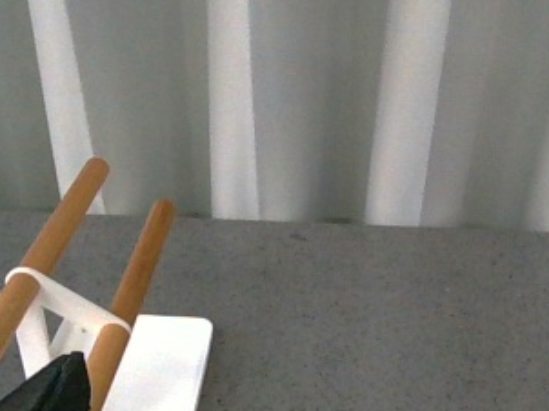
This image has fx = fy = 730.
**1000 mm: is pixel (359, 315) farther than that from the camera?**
no

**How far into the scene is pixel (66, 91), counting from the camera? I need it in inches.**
23.9 in

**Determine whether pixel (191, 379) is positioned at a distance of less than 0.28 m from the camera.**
no

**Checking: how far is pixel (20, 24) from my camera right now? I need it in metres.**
0.619 m

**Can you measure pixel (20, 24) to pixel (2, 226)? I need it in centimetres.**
17.9 cm

